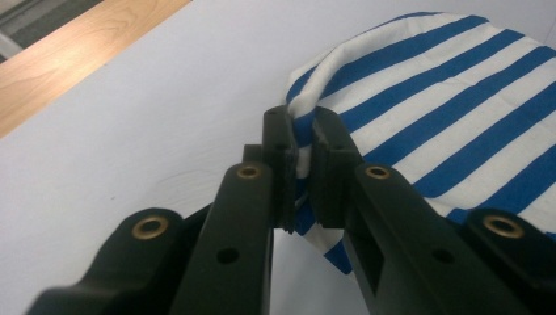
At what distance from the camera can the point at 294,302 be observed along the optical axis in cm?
16.5

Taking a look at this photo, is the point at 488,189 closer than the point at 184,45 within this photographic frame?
Yes

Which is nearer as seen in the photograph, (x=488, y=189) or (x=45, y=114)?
(x=488, y=189)

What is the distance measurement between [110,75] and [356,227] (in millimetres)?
242

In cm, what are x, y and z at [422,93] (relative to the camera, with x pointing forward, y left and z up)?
(12.2, -6.2, 2.7)

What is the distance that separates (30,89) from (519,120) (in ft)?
1.135

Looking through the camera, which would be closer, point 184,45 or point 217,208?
point 217,208

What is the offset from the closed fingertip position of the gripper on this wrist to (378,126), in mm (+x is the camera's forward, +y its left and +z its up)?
(0, -33, 7)

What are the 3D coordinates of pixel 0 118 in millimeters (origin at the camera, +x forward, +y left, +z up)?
(235, 231, 32)

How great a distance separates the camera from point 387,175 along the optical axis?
78 mm

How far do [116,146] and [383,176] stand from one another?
0.651ft

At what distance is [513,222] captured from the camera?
0.063 meters

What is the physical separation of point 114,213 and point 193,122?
0.083m

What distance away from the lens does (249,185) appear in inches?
2.94

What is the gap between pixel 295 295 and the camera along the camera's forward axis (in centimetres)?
16.6

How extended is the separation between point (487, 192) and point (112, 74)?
26.7 centimetres

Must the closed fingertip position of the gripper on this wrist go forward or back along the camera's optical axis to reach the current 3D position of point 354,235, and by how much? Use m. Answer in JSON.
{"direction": "back", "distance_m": 0.025}

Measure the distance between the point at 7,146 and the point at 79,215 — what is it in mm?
85

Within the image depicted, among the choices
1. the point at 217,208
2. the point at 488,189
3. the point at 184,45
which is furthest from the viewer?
the point at 184,45

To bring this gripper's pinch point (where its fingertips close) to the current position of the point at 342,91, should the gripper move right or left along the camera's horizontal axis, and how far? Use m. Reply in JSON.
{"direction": "right", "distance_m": 0.022}

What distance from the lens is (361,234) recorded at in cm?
8.0

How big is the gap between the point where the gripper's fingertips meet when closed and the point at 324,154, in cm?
2.4

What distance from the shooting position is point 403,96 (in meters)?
0.119

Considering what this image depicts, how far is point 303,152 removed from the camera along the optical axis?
0.101m

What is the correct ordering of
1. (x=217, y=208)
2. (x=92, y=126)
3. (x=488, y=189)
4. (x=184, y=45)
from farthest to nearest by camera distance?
1. (x=184, y=45)
2. (x=92, y=126)
3. (x=488, y=189)
4. (x=217, y=208)

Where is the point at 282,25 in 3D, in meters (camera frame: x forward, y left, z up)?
(0.268, -0.004, 0.125)

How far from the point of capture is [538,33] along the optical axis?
0.271 meters
